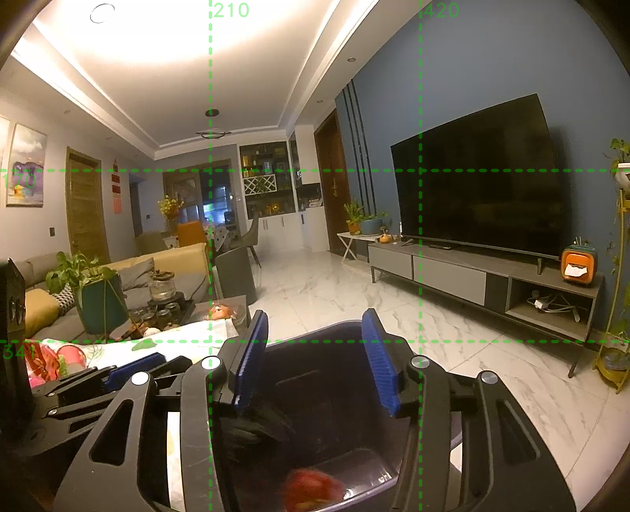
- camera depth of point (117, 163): 2.89 m
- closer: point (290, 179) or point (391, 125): Point (391, 125)
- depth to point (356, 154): 2.83 m
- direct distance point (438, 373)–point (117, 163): 4.64 m
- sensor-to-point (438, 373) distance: 0.06 m
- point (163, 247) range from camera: 2.54 m
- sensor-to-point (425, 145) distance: 1.50 m
